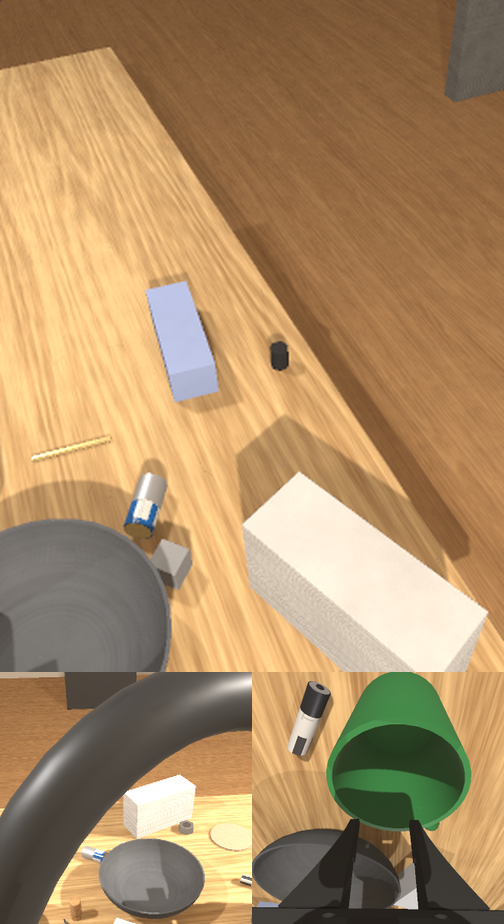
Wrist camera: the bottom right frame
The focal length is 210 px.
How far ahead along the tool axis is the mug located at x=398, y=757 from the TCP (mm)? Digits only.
89

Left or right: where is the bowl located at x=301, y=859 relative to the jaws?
left

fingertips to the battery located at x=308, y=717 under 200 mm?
yes

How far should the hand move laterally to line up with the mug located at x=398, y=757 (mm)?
right by 13

